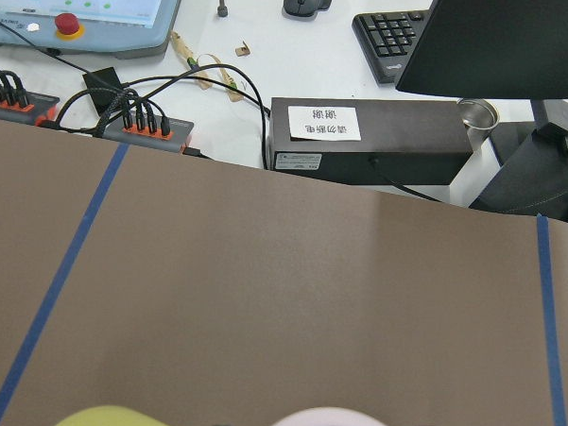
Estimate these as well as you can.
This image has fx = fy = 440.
Query: please estimate depth for the surface at [94, 146]
1. 0.833m 2. 0.412m
Result: 2.
Query: Between the surface at [74, 124] and the surface at [303, 227], which is nearer the lens?
1. the surface at [74, 124] 2. the surface at [303, 227]
Result: 2.
Query: In this picture, how far from the camera is the surface at [225, 14]?
1. 0.357m 2. 0.673m
Result: 2.
Query: Which is farther from the spot the photo was taken from, the surface at [302, 281] or the surface at [57, 404]?
1. the surface at [57, 404] 2. the surface at [302, 281]
Result: 2.
Query: Roughly how far is the surface at [94, 146] from the surface at [302, 281] in the actual scene?
1. 0.148m 2. 0.234m 3. 0.584m 4. 0.370m
Result: 2.
Query: Estimate how far the surface at [57, 404] lies from the surface at [225, 14] in the physical scene.
1. 0.281m 2. 2.444m 3. 1.189m 4. 0.579m
Result: 4.
Query: Give me the depth of the surface at [406, 147].
1. 0.490m 2. 0.709m 3. 0.339m
Result: 1.
